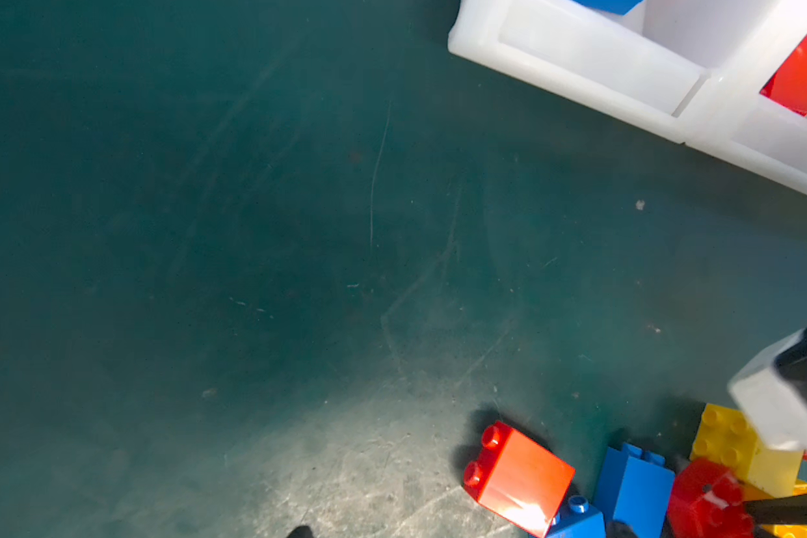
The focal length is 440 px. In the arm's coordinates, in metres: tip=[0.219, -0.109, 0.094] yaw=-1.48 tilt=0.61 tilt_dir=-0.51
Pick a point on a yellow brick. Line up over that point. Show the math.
Yellow brick: pixel (729, 444)
Spot straight below the gripper: (375, 419)
Error right in the image: about 0.175 m
Error up in the image: about -0.025 m
Image right, in the arm's axes = (cos(yaw), sin(yaw)) = (cos(-1.48), sin(-1.48)) = (0.091, -0.996)
Image up, in the arm's axes = (-sin(yaw), cos(yaw)) = (0.996, 0.091)
Move = error right * image right + error up * image up = 0.175 * (0.091, -0.996) + (-0.025) * (0.996, 0.091) = (-0.009, -0.177) m
Goal = tip + move = (0.219, -0.109) + (-0.009, -0.177) = (0.210, -0.286) m
Length of the move = sqrt((-0.009)^2 + (-0.177)^2) = 0.177 m
Lined up already (within 0.02 m)? 0.177 >= 0.02, so no
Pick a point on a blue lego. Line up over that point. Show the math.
Blue lego: pixel (638, 480)
Spot straight below the gripper: (375, 419)
Error right in the image: about 0.123 m
Error up in the image: about -0.036 m
Image right, in the arm's axes = (cos(yaw), sin(yaw)) = (cos(-1.48), sin(-1.48)) = (0.091, -0.996)
Image up, in the arm's axes = (-sin(yaw), cos(yaw)) = (0.996, 0.091)
Move = error right * image right + error up * image up = 0.123 * (0.091, -0.996) + (-0.036) * (0.996, 0.091) = (-0.025, -0.126) m
Goal = tip + move = (0.219, -0.109) + (-0.025, -0.126) = (0.194, -0.235) m
Length of the move = sqrt((-0.025)^2 + (-0.126)^2) = 0.128 m
Lined up already (within 0.02 m)? 0.128 >= 0.02, so no
